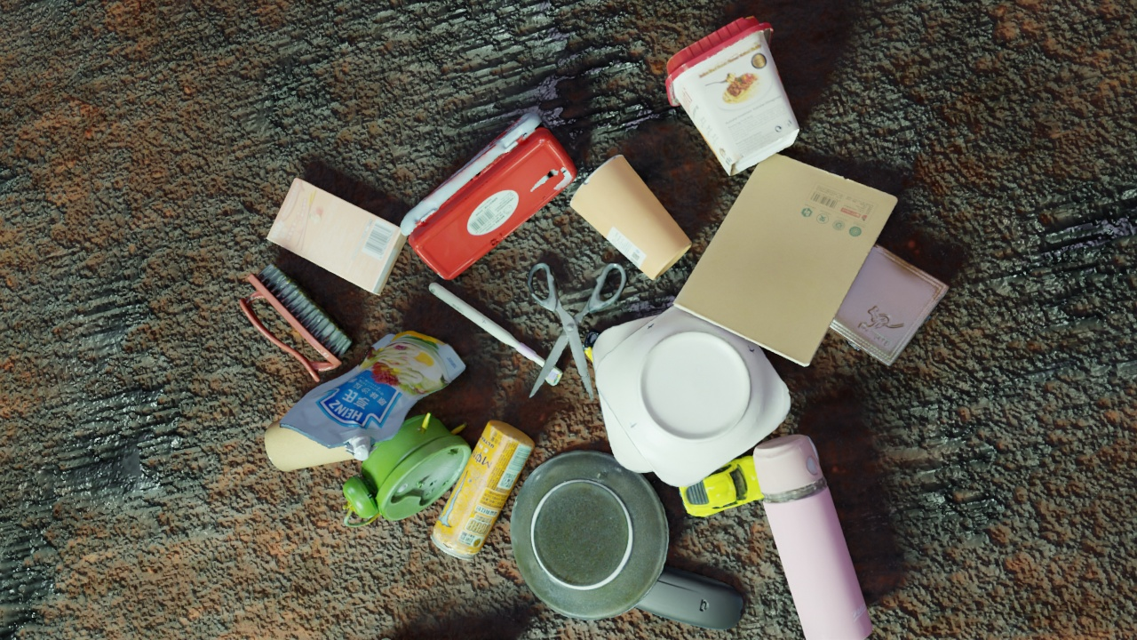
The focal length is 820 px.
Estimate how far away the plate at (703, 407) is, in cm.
82.2
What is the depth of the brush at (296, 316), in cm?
95.7
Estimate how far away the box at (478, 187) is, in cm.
92.6
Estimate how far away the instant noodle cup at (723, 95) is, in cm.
84.2
